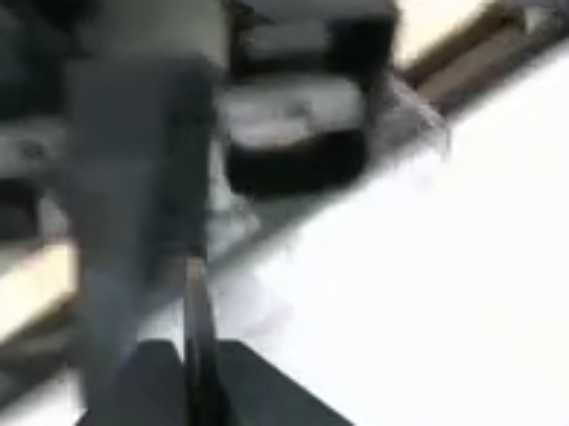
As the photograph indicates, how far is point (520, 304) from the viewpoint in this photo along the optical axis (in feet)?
2.023

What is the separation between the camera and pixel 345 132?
0.233 metres

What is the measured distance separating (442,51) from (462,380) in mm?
309

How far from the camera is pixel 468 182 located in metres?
0.712

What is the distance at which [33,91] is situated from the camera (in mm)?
199

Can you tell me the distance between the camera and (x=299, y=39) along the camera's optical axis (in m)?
0.203

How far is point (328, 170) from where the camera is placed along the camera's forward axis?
0.791 ft

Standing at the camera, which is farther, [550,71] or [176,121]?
[550,71]

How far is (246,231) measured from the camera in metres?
0.776

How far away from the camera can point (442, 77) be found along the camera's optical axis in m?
0.782

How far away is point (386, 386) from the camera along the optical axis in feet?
2.035

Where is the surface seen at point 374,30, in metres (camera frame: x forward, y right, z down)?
(0.208, 0.018, -0.039)

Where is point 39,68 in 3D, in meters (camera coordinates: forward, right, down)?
(0.198, -0.053, -0.031)

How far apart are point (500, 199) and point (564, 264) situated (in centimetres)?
7.8

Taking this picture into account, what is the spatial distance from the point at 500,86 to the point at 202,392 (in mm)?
701

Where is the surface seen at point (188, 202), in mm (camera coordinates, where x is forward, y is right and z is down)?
(199, -21, -2)

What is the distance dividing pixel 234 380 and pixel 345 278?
612 mm

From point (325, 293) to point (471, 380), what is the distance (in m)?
0.141
